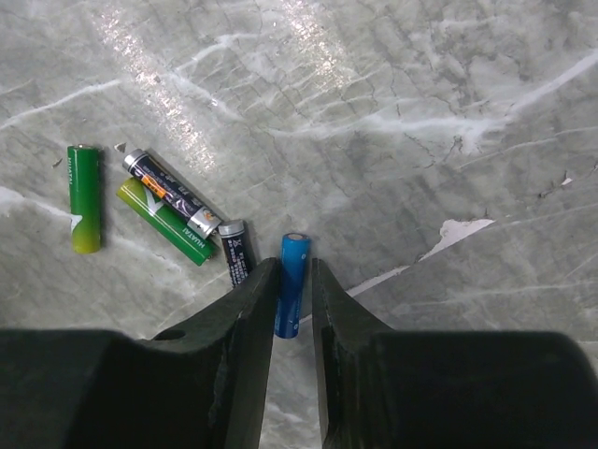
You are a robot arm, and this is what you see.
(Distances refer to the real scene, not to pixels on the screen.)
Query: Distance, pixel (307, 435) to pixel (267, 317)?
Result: 85mm
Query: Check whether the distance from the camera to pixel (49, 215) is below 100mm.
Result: nope
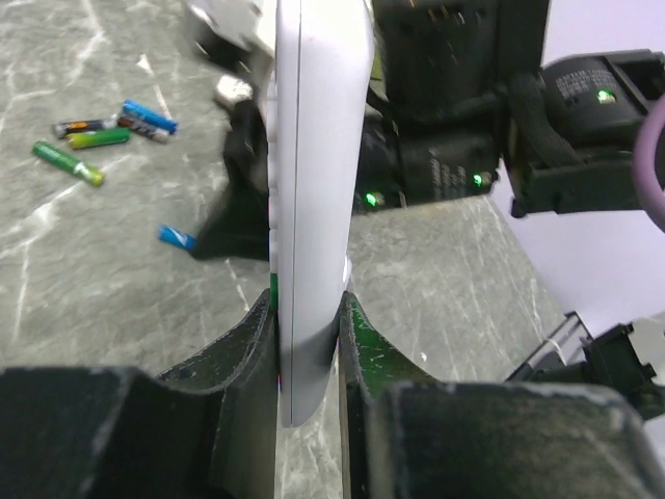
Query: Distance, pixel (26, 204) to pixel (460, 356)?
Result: 417mm
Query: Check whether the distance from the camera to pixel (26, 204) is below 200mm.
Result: nope
